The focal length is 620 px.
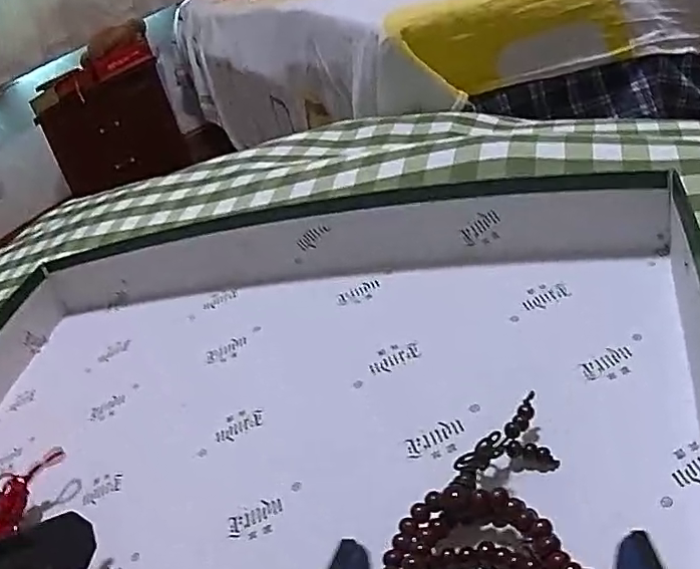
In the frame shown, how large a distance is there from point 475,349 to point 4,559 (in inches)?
6.43

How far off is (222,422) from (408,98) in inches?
13.11

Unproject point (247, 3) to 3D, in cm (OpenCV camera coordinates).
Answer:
(-28.6, -70.8, 142.6)

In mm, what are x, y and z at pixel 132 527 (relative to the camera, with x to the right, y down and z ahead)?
(-77, 76, 187)

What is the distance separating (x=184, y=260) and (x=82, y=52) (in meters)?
2.26

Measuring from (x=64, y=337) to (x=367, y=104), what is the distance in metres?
0.31

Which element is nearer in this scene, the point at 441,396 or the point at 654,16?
the point at 441,396

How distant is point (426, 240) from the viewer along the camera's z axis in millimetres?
251

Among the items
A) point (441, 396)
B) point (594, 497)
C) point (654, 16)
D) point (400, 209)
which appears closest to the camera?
point (594, 497)

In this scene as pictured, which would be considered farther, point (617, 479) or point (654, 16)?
point (654, 16)

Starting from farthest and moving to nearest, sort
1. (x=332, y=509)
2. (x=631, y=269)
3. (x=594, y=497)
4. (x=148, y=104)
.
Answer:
(x=148, y=104) > (x=631, y=269) > (x=332, y=509) > (x=594, y=497)

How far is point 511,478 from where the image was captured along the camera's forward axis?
156 mm

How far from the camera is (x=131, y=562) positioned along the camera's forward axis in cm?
17.4

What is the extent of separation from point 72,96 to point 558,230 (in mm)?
2081

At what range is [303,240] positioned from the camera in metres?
0.27

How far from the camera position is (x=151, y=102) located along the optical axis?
2025 mm

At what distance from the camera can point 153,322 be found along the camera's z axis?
294mm

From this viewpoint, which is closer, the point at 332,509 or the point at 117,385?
the point at 332,509

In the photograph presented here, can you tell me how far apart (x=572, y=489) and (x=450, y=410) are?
48mm

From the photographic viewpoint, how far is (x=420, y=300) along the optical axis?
9.35 inches

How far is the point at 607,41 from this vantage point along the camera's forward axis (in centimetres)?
48.4

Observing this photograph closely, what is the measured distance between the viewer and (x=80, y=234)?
0.45 metres

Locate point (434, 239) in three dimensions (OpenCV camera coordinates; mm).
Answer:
(34, -19, 250)
